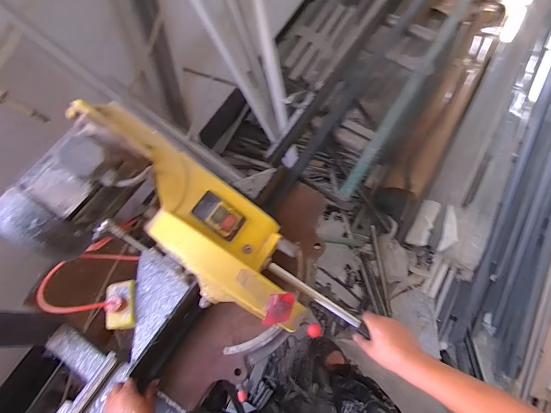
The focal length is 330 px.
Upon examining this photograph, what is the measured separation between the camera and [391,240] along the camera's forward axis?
1405 mm

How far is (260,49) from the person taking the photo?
818mm

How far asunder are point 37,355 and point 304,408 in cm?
103.4

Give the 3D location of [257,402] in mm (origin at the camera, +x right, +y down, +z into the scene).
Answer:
(-64, 731, 1229)

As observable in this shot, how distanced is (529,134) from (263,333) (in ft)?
5.623

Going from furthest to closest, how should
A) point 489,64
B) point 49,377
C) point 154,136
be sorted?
point 489,64 > point 49,377 > point 154,136

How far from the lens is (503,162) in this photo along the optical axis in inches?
60.44

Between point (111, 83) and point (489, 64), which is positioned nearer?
point (111, 83)

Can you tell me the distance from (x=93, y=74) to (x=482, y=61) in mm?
1800

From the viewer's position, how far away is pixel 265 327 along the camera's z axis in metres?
0.747

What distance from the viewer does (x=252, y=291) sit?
49.6 cm

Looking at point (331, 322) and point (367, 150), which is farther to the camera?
point (331, 322)

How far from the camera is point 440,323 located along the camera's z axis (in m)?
1.327

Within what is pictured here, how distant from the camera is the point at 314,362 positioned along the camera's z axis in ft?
4.294

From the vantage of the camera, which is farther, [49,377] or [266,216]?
[49,377]

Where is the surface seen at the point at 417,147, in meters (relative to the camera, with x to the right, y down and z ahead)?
(0.635, -0.263, 1.425)

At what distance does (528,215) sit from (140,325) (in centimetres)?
163.5

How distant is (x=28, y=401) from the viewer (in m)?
1.299

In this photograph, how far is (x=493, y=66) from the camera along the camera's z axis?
169.5 cm

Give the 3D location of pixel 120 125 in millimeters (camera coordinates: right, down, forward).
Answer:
(-265, -140, 582)

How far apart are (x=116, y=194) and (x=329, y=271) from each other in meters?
1.008

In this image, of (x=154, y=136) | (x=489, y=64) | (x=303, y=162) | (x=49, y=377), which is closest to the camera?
(x=154, y=136)

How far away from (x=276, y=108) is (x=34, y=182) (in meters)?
0.577
